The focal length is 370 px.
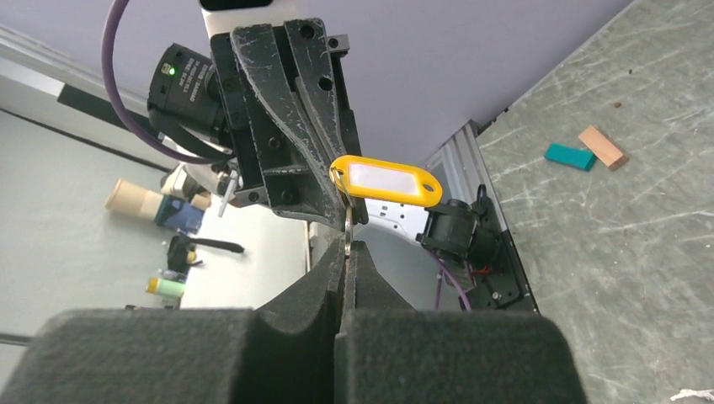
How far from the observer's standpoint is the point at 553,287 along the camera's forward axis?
510mm

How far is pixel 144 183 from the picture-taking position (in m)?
2.94

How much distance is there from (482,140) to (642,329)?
42.7 centimetres

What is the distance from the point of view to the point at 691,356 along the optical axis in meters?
0.37

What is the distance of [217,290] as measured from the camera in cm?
250.0

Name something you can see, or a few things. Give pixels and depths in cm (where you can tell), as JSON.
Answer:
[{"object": "key", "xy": [386, 180], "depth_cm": 15.1}, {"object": "keyring", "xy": [347, 222]}]

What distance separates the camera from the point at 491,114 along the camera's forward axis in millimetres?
764

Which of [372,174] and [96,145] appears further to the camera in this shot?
[96,145]

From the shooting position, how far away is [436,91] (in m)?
0.72

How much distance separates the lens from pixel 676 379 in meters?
0.37

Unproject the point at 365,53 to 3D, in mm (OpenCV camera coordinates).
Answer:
(4, -263, 652)

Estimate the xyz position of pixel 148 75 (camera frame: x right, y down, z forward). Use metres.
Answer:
(-0.388, -0.226, 0.654)

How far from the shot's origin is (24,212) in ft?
7.69

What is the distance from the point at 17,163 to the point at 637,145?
3395 mm

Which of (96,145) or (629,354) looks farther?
(96,145)

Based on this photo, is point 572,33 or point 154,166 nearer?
point 572,33

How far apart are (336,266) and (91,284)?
288.0cm

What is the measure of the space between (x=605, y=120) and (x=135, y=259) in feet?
9.45
